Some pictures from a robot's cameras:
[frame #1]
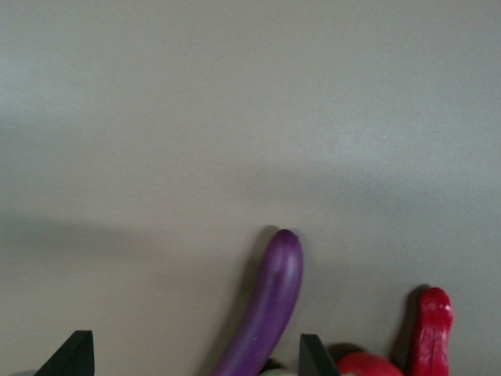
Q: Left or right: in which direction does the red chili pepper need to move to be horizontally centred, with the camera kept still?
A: left
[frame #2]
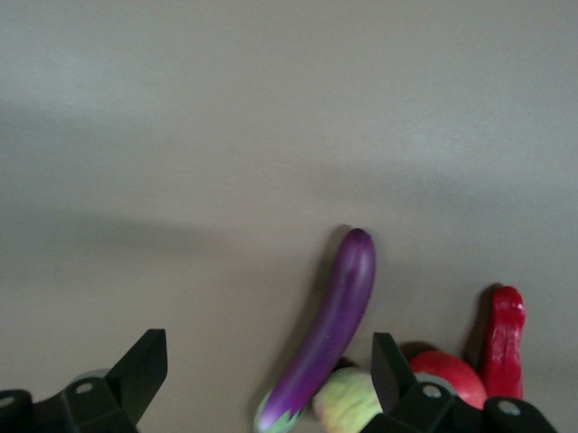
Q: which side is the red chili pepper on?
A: right
